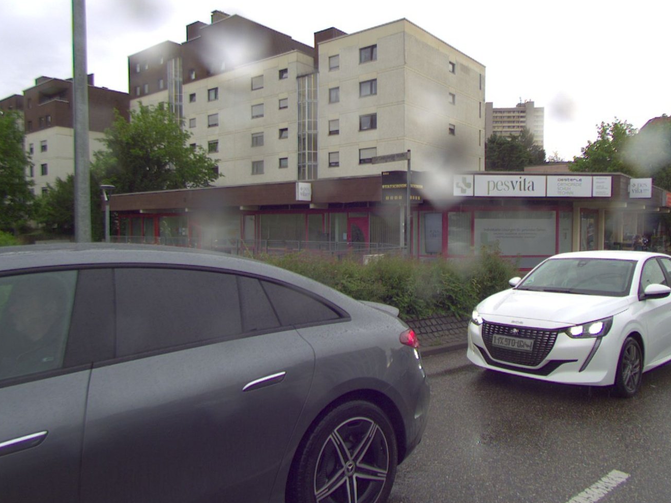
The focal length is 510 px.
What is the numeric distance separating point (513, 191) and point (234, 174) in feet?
124

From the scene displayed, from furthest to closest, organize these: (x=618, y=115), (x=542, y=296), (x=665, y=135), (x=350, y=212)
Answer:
1. (x=618, y=115)
2. (x=665, y=135)
3. (x=350, y=212)
4. (x=542, y=296)

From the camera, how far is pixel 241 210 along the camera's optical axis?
2961 centimetres

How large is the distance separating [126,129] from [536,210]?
33264 mm

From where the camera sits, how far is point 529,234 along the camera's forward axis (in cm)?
2175

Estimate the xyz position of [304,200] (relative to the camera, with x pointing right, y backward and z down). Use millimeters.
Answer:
(-1474, -24837, -2404)

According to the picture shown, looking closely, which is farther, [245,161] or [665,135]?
[245,161]

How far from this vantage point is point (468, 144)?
160 feet

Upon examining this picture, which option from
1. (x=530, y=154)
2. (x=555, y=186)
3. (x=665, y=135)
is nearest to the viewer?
(x=555, y=186)

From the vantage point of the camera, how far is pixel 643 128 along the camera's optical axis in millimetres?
45148

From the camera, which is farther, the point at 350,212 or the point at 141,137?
the point at 141,137

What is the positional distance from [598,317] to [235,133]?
168 ft

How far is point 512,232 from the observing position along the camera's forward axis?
21673 millimetres

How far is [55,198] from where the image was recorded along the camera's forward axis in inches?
2213

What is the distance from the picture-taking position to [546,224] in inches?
858

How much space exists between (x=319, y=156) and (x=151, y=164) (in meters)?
14.2

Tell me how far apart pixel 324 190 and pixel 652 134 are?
31552 mm

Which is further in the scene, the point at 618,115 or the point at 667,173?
the point at 618,115

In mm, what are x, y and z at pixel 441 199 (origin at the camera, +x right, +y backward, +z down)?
(4438, -21443, -2110)

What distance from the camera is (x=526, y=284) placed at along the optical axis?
6337mm

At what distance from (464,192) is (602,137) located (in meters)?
34.1

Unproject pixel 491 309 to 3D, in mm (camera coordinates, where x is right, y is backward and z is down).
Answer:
(1753, -5749, 620)

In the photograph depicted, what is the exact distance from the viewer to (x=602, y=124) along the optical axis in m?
45.1
